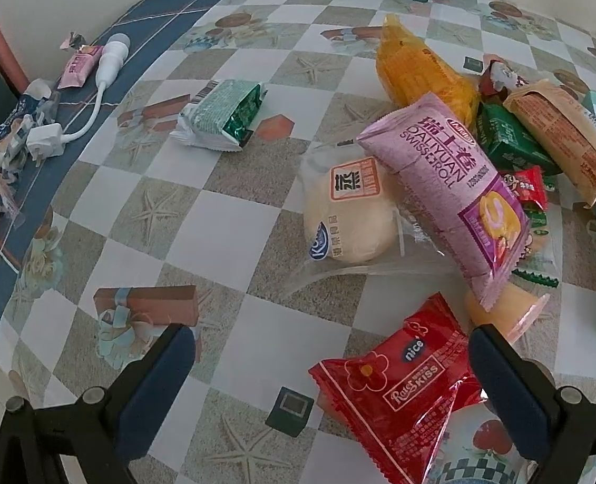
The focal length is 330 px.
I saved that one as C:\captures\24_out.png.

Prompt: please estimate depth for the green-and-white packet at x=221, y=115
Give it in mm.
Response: 228

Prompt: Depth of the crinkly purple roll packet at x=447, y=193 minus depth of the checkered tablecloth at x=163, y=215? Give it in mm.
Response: -99

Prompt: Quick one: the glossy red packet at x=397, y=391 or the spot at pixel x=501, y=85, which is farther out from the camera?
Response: spot at pixel x=501, y=85

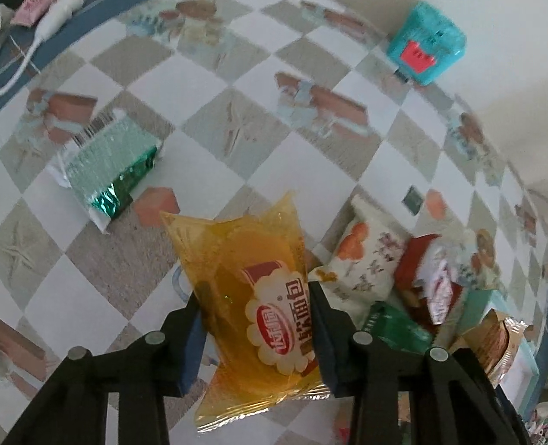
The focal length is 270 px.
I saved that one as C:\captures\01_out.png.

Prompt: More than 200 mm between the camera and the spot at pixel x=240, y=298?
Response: no

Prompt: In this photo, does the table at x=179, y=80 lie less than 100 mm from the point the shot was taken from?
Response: no

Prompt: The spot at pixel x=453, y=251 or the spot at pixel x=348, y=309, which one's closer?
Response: spot at pixel x=348, y=309

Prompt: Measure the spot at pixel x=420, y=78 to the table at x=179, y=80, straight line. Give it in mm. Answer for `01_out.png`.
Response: 292

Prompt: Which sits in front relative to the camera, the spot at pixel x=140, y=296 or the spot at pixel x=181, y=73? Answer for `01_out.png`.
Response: spot at pixel x=140, y=296

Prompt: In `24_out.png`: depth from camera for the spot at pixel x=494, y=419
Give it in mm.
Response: 138

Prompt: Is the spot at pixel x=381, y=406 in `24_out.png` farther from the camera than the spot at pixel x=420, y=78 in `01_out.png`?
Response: no

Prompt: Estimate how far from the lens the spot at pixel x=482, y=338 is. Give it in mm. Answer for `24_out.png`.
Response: 87

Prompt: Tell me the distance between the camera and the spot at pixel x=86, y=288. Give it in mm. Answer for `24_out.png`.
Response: 217

